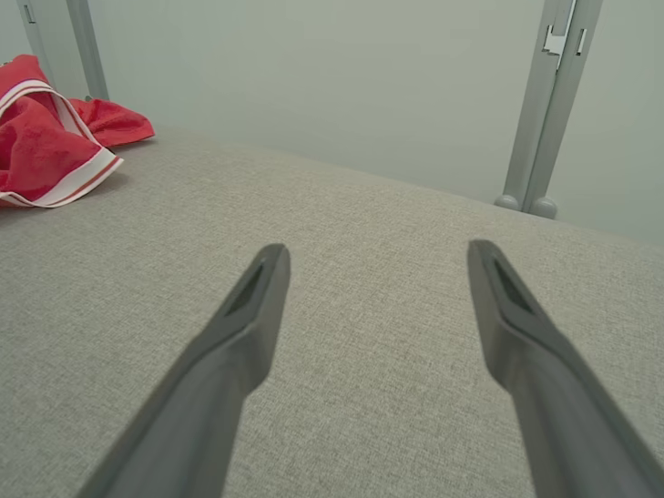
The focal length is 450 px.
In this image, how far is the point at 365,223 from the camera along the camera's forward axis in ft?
1.27

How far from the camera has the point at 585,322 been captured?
28.6cm

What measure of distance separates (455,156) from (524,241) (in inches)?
15.20

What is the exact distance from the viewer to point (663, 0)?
50.4 centimetres

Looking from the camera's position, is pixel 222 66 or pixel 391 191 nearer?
pixel 391 191

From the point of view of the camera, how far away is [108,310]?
29.7cm

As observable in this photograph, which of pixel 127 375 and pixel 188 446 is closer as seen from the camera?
pixel 188 446

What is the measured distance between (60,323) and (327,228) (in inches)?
7.68

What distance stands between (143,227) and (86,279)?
68 millimetres

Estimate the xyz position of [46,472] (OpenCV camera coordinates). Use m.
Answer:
(-0.131, 0.103, 0.220)

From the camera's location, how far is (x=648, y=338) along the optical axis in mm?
276

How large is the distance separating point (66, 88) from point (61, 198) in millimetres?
788

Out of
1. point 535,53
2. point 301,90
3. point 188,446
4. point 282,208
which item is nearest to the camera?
point 188,446

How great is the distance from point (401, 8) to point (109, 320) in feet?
1.96

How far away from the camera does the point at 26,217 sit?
1.292 feet

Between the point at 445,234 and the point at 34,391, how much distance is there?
29.7 centimetres

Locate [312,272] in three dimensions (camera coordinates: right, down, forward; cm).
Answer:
(-1.2, 1.6, 32.4)

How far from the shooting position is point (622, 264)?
35.2 cm

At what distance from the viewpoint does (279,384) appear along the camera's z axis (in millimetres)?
247

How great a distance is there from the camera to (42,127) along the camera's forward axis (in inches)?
14.99

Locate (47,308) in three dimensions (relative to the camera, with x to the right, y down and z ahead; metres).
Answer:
(-0.182, 0.038, 0.303)

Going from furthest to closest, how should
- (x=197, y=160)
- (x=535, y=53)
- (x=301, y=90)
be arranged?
(x=301, y=90) → (x=535, y=53) → (x=197, y=160)

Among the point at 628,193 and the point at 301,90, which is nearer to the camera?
the point at 628,193
